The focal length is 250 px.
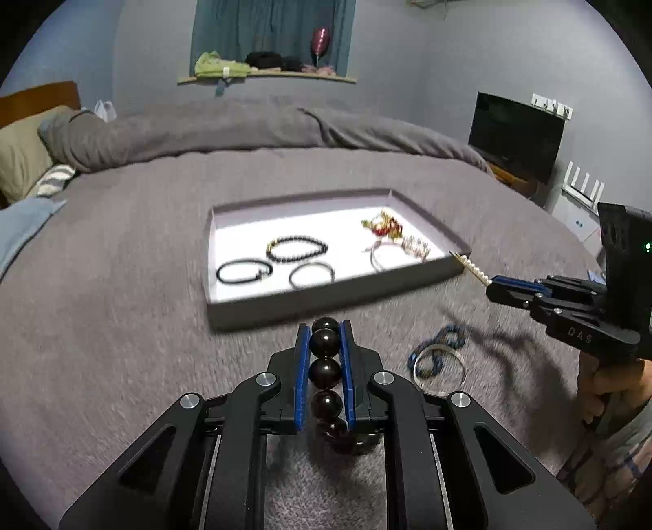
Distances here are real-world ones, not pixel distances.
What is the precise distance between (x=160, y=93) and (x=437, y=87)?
8.155 feet

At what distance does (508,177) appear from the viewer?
1113 mm

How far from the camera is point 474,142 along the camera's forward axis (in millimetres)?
1415

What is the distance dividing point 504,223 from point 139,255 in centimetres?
65.0

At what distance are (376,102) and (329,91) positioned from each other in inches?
20.15

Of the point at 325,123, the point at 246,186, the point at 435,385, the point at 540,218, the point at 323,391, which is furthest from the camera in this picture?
the point at 325,123

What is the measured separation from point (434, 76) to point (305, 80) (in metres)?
1.232

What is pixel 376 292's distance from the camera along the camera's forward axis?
0.236 m

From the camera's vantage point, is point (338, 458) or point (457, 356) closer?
point (338, 458)

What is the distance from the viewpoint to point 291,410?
67mm

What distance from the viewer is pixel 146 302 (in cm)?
20.9

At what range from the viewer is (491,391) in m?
0.158

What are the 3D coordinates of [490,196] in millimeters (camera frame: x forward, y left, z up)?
(558, -446, 198)

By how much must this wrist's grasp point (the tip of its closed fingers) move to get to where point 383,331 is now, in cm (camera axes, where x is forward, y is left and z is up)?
(7.9, -5.0, -1.9)

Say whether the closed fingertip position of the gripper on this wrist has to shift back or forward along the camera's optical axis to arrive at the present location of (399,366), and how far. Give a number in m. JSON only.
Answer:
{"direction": "forward", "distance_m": 0.052}

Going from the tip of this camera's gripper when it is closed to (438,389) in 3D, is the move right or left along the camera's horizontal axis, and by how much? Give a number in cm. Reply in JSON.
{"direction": "right", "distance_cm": 8.7}

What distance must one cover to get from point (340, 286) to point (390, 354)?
2.78 inches

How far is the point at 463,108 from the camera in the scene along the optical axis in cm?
153.7

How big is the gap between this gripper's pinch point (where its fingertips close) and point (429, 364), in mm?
108

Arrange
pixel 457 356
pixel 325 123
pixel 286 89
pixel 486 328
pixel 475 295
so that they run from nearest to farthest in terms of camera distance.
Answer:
pixel 457 356
pixel 486 328
pixel 475 295
pixel 325 123
pixel 286 89

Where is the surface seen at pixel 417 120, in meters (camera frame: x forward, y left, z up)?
(2.136, -0.940, 1.528)

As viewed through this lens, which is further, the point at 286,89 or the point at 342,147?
the point at 286,89

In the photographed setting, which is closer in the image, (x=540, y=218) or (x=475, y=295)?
(x=475, y=295)

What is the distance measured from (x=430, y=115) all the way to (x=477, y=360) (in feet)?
8.217

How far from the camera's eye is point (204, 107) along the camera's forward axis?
2.855 feet

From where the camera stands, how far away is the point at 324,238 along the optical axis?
1.064 ft

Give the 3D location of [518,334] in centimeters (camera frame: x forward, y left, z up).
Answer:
(20.2, -20.3, -6.9)
